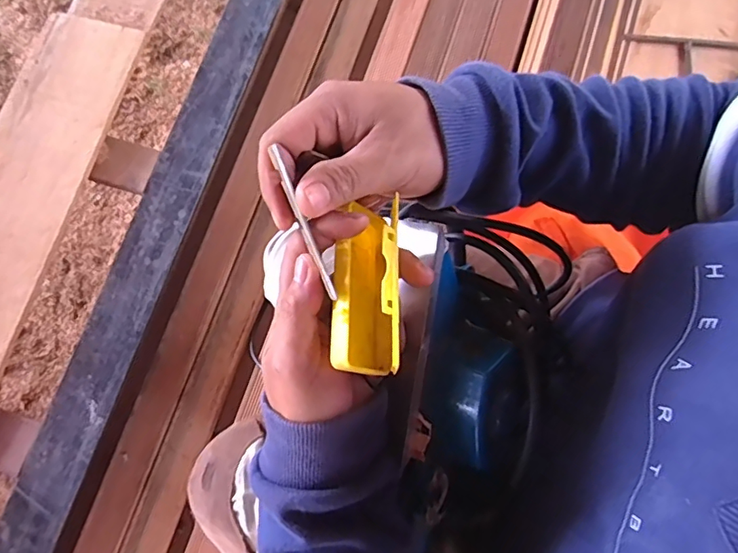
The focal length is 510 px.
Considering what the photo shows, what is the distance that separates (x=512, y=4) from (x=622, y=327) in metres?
0.936

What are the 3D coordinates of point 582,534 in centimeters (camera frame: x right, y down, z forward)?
(12.5, 15.1, 29.9)

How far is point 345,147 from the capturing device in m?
0.271

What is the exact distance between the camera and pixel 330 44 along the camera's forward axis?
3.529ft

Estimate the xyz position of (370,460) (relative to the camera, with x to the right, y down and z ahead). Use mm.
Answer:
(1, 109, 301)

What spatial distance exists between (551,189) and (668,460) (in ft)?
0.598

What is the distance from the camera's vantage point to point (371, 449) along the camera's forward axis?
0.302 metres

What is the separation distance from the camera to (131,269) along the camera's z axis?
2.920 ft

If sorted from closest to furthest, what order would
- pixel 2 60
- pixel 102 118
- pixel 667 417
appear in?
pixel 667 417
pixel 102 118
pixel 2 60

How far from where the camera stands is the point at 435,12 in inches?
42.15

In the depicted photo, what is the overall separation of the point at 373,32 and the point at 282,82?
0.219 meters

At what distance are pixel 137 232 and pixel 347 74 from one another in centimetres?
53.2

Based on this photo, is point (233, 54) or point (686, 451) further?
point (233, 54)

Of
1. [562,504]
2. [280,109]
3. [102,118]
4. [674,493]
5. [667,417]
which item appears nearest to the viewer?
[674,493]

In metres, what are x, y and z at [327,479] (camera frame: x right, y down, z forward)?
(-0.023, 0.113, 0.282)

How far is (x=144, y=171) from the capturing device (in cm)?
92.9

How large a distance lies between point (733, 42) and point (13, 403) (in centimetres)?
208.8

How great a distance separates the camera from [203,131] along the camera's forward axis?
953 millimetres

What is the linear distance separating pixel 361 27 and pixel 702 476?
1.057 m

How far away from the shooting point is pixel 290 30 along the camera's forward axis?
1.117m

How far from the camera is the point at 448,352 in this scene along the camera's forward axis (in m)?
0.334

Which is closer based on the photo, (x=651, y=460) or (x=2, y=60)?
(x=651, y=460)
